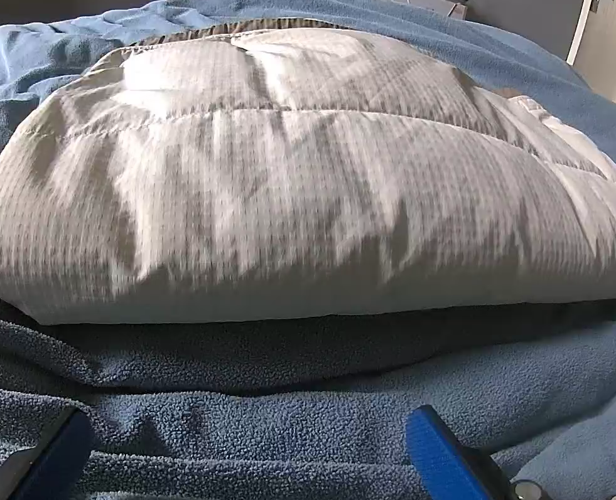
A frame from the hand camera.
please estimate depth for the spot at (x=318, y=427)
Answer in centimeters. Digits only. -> 15
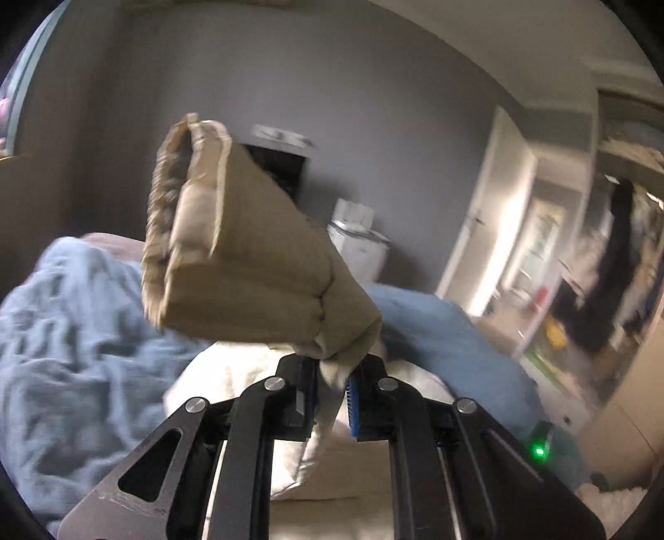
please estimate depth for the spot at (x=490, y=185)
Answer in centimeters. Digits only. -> 158
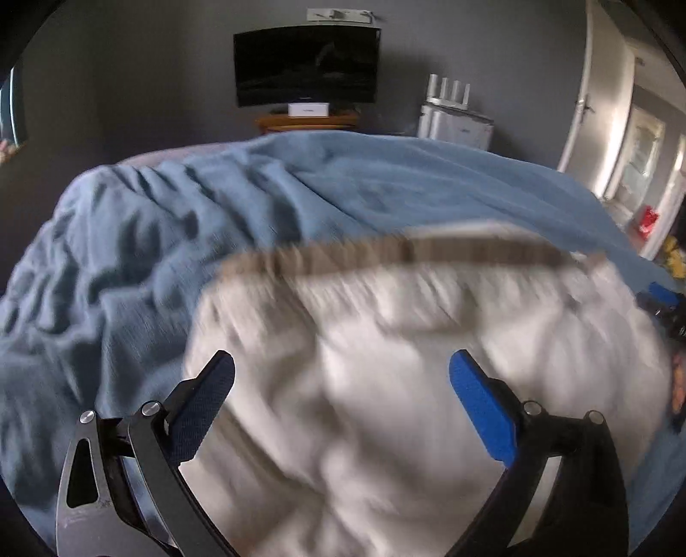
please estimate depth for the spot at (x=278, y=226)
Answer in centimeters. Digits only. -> 30
